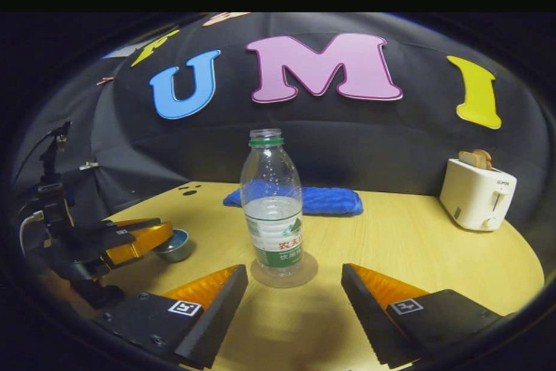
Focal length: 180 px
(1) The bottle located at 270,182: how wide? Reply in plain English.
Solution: 0.061 meters or so.
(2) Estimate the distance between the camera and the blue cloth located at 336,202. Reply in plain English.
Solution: Close to 0.399 meters.
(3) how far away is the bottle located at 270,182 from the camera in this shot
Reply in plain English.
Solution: Estimated at 0.165 meters.
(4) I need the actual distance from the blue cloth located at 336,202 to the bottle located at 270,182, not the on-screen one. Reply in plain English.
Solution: I get 0.263 meters.
